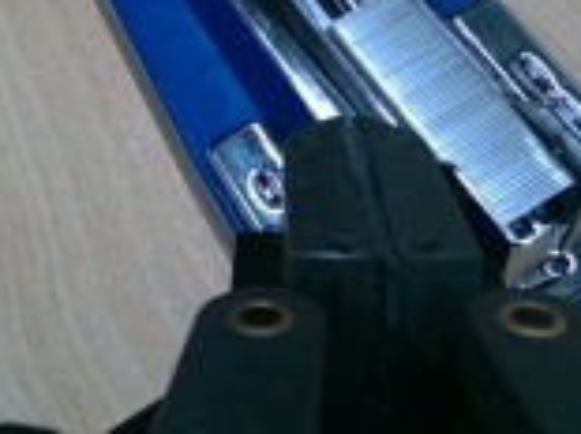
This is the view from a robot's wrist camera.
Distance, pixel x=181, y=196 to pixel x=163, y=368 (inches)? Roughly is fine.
1 inch

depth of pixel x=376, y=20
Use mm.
109 millimeters

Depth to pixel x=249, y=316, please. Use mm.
74 millimeters

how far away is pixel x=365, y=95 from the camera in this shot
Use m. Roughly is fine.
0.10 meters

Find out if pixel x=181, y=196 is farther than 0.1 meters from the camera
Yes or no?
yes

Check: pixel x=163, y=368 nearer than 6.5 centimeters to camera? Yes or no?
no

